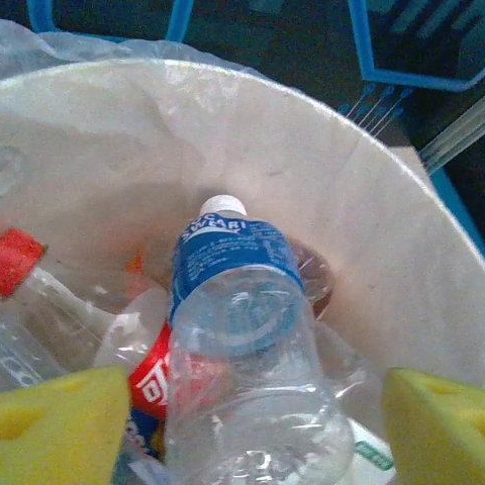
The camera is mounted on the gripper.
The red-label bottle at pixel (x=160, y=376), the blue bottle at pixel (x=233, y=273): which is nearer to the fingertips?
The blue bottle

Align with the red-cap bottle at pixel (x=6, y=261): left or right?
Left

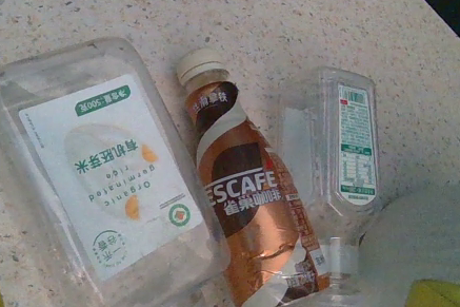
Align with the brown coffee bottle: left or right?
Right

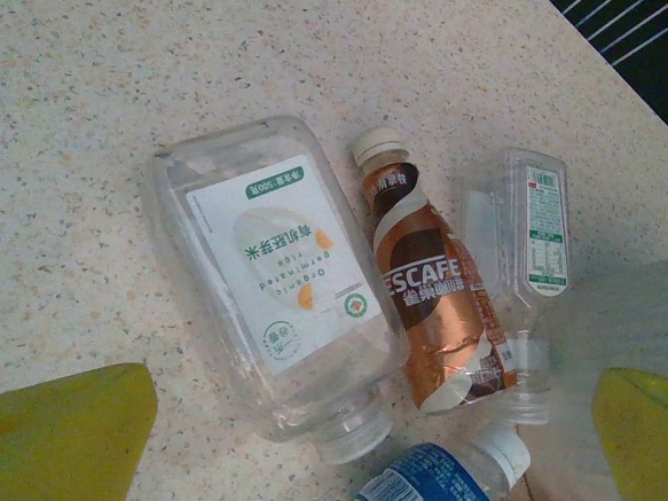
Align with the white-and-green label: left or right?
Left

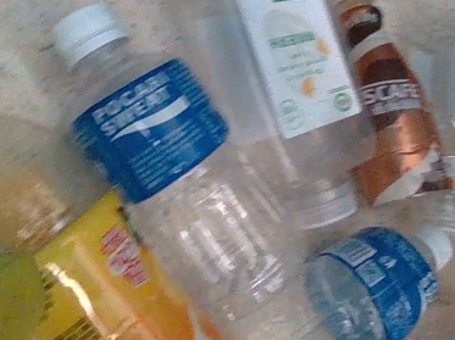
Align with the blue-labelled bottle at pixel (x=151, y=132): left or right?
Left

